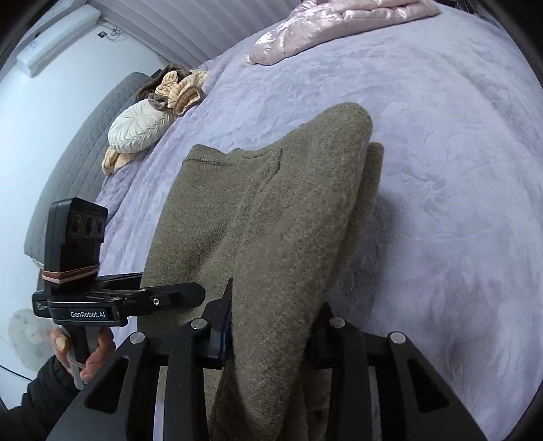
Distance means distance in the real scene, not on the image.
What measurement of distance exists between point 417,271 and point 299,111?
0.233 m

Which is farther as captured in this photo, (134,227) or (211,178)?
(134,227)

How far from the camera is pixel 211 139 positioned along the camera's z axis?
0.371 metres

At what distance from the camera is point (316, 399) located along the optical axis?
9.1 cm

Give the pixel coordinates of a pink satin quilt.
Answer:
[339,24]

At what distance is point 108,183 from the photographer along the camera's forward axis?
848mm

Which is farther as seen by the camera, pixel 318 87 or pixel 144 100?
pixel 144 100

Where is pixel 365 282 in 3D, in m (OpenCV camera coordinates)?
(0.068, 0.034, 0.128)

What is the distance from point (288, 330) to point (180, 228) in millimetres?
161

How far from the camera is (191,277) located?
0.597 ft

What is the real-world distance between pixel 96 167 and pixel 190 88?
2.951 ft

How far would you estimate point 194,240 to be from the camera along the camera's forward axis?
0.616 feet

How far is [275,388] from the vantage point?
0.061 meters

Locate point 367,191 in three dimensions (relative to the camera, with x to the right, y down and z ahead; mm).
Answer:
(52, -21, 96)

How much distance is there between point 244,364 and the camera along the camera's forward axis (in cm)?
6.7

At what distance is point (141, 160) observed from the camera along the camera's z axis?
2.599 ft

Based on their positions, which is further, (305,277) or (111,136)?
(111,136)

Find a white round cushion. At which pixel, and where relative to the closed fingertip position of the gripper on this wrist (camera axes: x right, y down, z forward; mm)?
(138,127), offset (-516, -465, 527)

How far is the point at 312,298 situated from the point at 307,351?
0.077 ft
